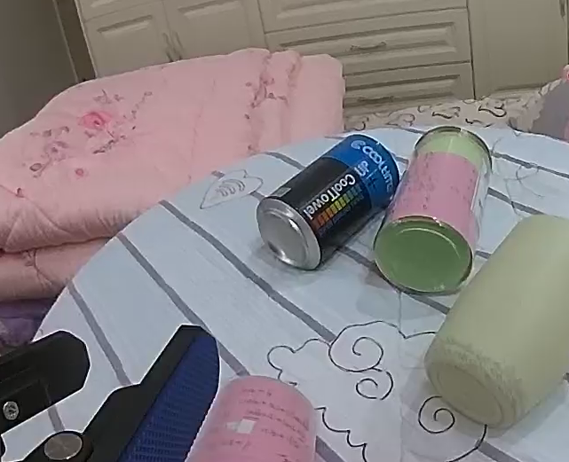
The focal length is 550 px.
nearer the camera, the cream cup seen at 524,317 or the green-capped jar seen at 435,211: cream cup
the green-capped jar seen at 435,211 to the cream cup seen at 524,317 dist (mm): 110
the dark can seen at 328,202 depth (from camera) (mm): 399
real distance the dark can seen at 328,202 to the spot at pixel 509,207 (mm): 149
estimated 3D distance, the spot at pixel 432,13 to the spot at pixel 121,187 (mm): 1424
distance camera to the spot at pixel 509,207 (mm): 415
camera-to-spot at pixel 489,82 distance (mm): 1985
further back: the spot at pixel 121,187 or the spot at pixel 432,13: spot at pixel 432,13
